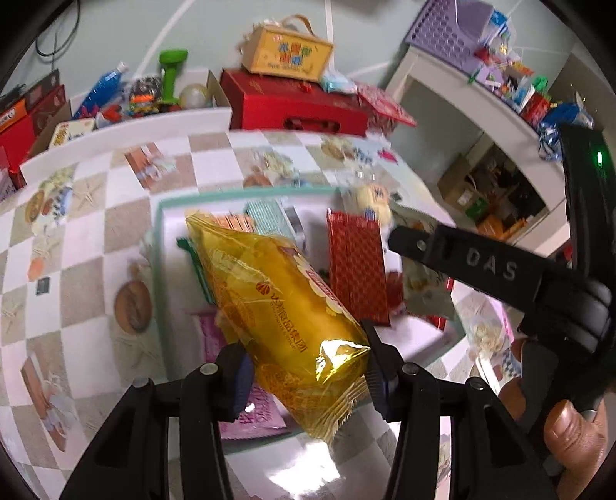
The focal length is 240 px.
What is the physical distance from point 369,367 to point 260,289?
60mm

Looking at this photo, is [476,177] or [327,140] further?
[476,177]

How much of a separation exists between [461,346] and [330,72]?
0.72 metres

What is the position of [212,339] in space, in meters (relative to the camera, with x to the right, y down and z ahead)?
(-0.065, 0.052, 0.149)

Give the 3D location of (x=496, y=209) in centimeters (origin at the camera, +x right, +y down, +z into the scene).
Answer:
(149.1, -43.4, 138.1)

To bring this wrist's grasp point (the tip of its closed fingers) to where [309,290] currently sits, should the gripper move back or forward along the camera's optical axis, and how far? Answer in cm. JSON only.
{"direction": "back", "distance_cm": 2.5}

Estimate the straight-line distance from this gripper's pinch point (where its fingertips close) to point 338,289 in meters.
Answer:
0.07

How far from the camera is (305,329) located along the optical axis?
0.10 meters

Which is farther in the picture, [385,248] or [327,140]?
[327,140]

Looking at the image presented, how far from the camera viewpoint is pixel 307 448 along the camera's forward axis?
0.511 ft

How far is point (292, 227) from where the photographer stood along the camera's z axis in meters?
0.23

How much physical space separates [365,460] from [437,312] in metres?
0.15

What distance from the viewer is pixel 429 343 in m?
0.24

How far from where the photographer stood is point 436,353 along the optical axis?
0.735 feet

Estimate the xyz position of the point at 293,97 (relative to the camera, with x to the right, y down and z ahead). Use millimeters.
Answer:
(-29, -354, 411)

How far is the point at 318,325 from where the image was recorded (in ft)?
0.31

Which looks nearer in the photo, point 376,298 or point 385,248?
point 376,298

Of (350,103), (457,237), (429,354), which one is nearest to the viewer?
(457,237)

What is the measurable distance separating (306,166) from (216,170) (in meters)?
0.14

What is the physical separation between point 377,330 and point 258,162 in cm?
26.8

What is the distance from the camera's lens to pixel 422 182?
45.0 cm

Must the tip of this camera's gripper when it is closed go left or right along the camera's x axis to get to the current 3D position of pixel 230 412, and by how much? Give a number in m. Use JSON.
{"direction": "left", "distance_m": 0.025}

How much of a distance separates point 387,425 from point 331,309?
17.3 cm

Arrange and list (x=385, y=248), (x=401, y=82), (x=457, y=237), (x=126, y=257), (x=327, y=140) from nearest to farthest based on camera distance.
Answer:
(x=457, y=237) → (x=126, y=257) → (x=385, y=248) → (x=327, y=140) → (x=401, y=82)

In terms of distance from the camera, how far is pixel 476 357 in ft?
0.81

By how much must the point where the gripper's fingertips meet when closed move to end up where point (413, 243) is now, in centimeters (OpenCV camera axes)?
(6.3, -4.7, 0.0)

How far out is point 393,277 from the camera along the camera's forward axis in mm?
268
